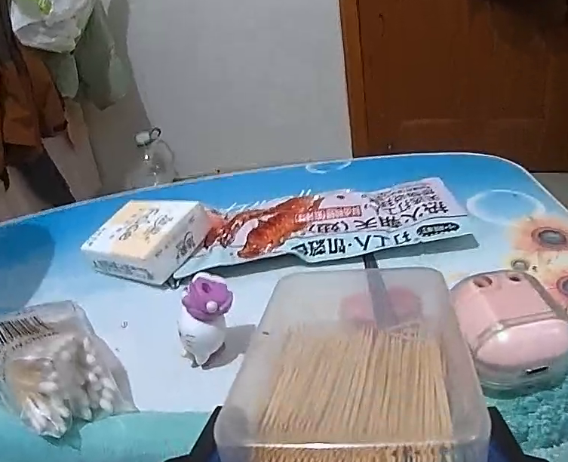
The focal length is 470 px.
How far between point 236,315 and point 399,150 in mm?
1503

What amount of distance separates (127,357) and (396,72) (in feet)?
4.847

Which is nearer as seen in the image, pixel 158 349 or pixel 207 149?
pixel 158 349

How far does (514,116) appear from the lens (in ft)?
4.843

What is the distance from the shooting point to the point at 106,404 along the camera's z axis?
16.0cm

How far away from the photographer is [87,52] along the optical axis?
1264 millimetres

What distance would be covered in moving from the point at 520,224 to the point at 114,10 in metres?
1.641

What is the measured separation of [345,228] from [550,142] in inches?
63.23

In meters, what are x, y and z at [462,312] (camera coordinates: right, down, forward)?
(0.060, 0.027, 0.146)

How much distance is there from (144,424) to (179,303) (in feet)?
0.244

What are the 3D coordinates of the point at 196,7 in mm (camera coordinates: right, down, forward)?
(-320, -768, 1443)

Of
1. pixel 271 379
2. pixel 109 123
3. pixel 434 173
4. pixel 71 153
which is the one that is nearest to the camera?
pixel 271 379

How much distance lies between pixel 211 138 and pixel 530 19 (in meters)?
1.207

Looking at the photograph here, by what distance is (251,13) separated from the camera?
4.718ft

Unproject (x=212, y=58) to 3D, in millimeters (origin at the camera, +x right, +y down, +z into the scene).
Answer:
(-263, -604, 1529)

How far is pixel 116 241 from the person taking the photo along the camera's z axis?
24.0cm

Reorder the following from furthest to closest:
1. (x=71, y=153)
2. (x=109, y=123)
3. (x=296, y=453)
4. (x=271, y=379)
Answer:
(x=109, y=123), (x=71, y=153), (x=271, y=379), (x=296, y=453)

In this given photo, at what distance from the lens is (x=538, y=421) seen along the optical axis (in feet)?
0.405

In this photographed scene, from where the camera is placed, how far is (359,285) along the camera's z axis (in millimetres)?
160

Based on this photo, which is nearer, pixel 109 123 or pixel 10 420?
pixel 10 420

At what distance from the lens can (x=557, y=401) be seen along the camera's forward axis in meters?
0.129

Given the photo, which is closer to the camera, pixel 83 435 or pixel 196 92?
pixel 83 435

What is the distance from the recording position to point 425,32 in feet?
4.554
